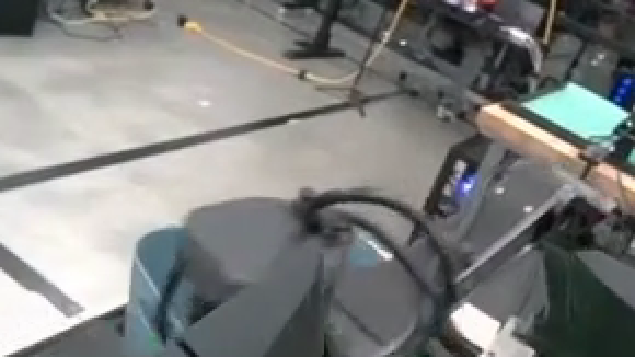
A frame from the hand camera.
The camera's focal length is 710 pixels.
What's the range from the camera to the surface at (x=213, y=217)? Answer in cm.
30.4 centimeters, roughly.
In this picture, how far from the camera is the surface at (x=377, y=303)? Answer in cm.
Estimated at 37.8 centimeters.
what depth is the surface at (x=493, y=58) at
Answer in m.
It's about 3.898 meters away.
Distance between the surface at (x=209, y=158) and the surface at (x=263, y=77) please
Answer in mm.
Straight line: 1218 millimeters.
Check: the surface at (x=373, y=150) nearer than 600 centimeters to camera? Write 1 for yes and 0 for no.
1
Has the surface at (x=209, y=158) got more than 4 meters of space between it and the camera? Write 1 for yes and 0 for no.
0
